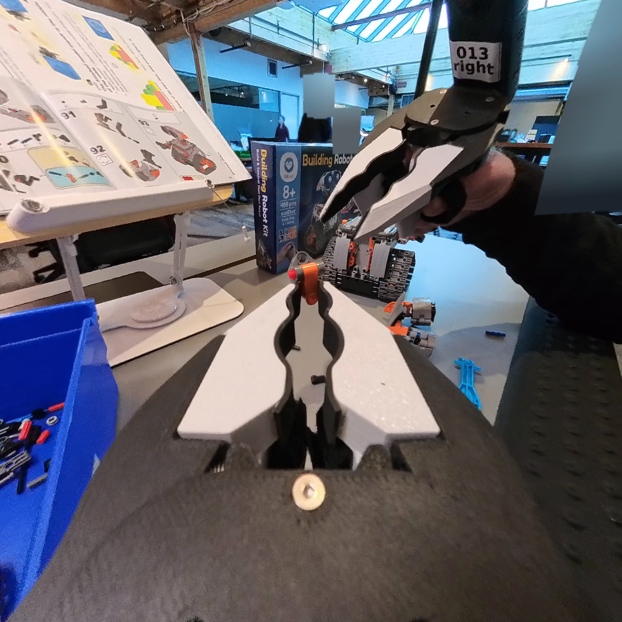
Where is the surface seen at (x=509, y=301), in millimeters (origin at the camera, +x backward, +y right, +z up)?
(-466, 354, 18)

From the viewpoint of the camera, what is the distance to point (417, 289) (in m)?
0.497

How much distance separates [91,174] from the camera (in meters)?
0.260

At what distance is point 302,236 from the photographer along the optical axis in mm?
544

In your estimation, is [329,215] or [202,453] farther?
[329,215]

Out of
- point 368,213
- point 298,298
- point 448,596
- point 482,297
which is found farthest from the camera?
point 482,297

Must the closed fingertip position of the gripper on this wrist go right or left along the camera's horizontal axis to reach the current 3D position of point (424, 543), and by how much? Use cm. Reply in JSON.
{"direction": "right", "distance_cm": 1.9}

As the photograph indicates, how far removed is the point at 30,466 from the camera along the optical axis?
20.9 centimetres

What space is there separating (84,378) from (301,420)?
17.3 cm

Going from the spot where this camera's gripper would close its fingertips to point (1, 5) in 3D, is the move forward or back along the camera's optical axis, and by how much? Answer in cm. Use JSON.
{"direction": "forward", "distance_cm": 12.7}

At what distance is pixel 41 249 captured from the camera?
1.816 meters

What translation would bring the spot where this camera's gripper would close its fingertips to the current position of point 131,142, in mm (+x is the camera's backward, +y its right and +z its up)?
(-156, -212, 183)

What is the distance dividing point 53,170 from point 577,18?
7584 millimetres

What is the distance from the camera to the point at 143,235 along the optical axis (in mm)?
1380

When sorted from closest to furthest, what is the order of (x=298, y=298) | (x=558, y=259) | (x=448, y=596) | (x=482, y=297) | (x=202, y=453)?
1. (x=448, y=596)
2. (x=202, y=453)
3. (x=298, y=298)
4. (x=558, y=259)
5. (x=482, y=297)

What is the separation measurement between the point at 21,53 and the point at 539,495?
621 mm

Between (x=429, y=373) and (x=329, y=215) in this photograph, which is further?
(x=329, y=215)

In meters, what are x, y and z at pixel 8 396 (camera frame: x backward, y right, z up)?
(-0.234, -0.271, -0.076)

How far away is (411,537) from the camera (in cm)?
4.3

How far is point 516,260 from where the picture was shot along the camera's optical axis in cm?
28.5

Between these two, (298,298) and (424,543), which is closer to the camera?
(424,543)

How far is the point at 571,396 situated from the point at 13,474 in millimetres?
499

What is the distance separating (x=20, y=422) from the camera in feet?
0.776

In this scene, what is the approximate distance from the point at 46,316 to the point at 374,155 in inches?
12.23

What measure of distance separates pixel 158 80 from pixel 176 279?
0.300 meters

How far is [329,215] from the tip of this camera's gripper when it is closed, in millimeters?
94

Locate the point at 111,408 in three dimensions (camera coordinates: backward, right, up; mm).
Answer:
(-236, -180, -88)
